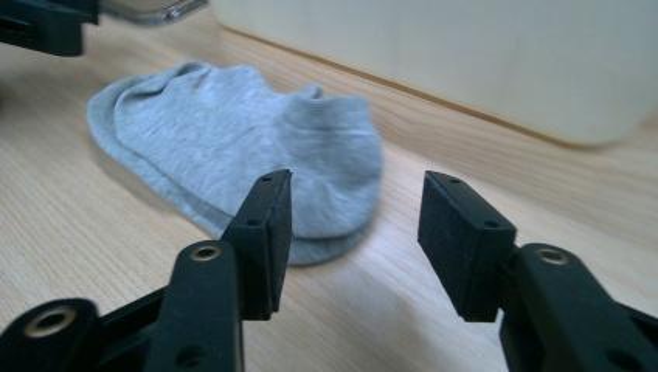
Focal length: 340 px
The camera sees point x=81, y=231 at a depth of 151 mm.
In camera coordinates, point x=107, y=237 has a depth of 148 mm.
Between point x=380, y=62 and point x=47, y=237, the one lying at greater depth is point x=380, y=62.
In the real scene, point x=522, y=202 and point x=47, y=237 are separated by 210 mm, point to point.
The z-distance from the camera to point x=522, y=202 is 143 mm.
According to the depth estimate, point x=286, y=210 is 91 mm from the camera.
